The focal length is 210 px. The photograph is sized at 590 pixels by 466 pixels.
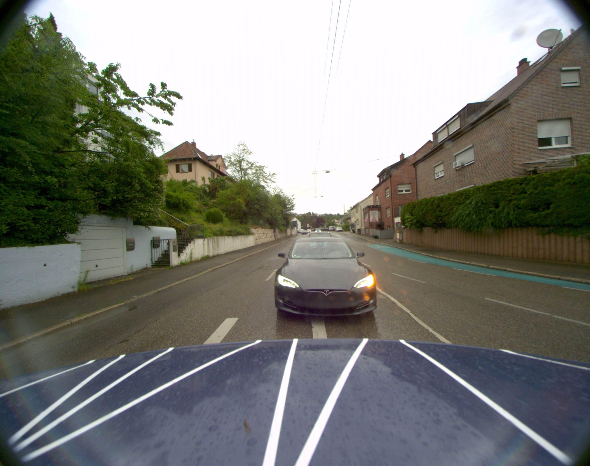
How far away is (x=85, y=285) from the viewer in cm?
758

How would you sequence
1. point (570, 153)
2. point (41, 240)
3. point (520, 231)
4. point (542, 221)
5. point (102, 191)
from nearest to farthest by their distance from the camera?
1. point (41, 240)
2. point (102, 191)
3. point (542, 221)
4. point (520, 231)
5. point (570, 153)

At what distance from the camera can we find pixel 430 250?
15151 millimetres

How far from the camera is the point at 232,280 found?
26.0ft

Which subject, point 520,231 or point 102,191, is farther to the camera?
point 520,231

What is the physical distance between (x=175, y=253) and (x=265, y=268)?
193 inches

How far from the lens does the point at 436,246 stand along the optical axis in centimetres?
1537

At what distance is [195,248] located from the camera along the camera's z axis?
12828 mm

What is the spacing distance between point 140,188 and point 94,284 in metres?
4.22

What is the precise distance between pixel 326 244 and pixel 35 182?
7.38 m

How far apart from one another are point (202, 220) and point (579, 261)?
22344mm

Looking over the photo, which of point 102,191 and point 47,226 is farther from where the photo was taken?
point 102,191

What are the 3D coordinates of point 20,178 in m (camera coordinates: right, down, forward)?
(-6.86, -1.41, 5.16)

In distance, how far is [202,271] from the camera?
10080mm

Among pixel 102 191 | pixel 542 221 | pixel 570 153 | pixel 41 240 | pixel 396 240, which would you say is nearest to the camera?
pixel 41 240

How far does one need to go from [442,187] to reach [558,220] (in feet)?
33.0

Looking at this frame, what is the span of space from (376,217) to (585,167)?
21.5 m

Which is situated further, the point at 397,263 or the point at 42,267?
the point at 397,263

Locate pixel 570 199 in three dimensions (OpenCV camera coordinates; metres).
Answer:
(11.12, -1.43, 8.40)

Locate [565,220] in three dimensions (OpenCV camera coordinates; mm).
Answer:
(11267, -619, 8655)

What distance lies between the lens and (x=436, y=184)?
19.0 metres

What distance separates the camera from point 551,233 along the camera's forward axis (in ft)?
30.3

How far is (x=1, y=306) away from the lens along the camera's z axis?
4.77 metres
